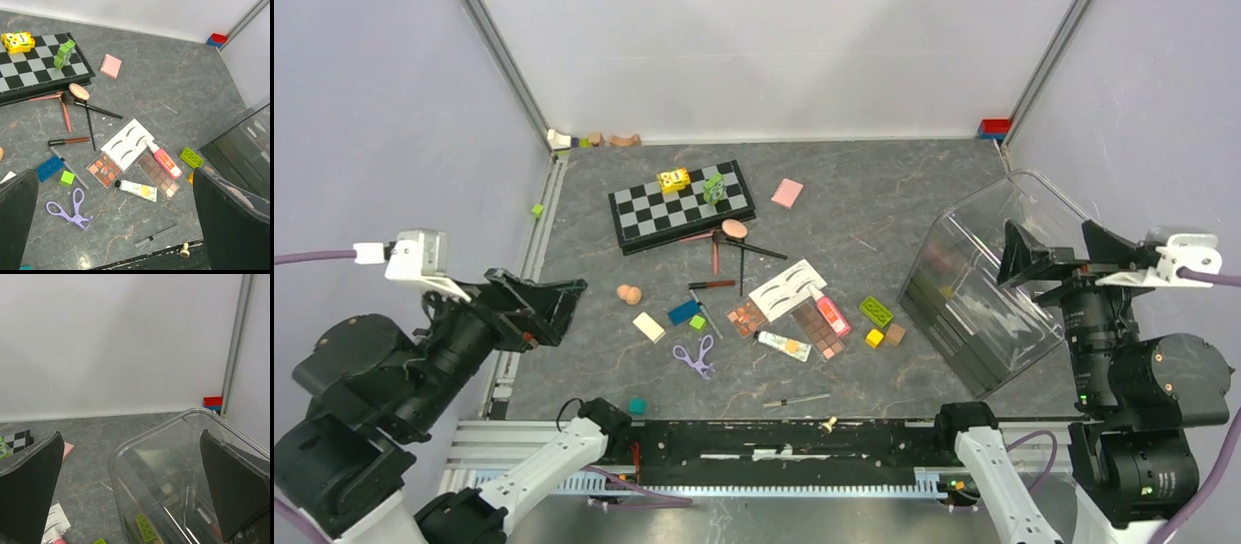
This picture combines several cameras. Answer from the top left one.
Report the depth value at the curler at (77, 218). Give it in inches. Roughly is fine. Write numbers in words. twenty-two inches
Tell me if the spot at (227, 79) is nearer to the camera than 50 inches. yes
Does the spot at (126, 16) sit beyond the 10 inches mark from the camera? yes
Please report the distance between the lens and the spot at (146, 13). Give it in inches. Roughly is fine. Write numbers in words. thirty-seven inches
What's the range from the camera to the spot at (218, 189)? Give it in inches. Roughly is fine. Write numbers in words. four inches
If I'm looking through this camera, how far away is the spot at (135, 74)? Give it in inches. Roughly is fine. Write numbers in words. thirty-three inches
